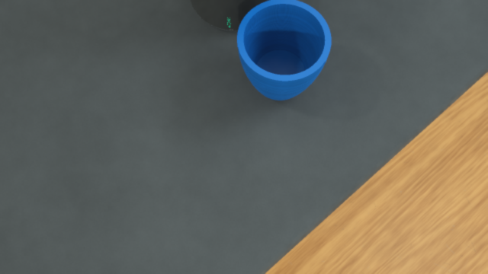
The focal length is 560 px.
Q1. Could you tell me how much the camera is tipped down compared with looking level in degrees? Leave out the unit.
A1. 69

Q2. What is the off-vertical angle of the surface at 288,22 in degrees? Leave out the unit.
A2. 9

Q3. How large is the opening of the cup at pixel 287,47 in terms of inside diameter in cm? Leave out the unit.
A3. 4.9

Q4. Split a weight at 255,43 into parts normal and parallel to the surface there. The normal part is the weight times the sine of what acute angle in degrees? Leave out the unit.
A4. 13

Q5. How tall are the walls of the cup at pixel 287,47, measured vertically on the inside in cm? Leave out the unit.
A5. 4.4

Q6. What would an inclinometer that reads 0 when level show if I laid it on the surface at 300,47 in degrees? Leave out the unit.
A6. 74

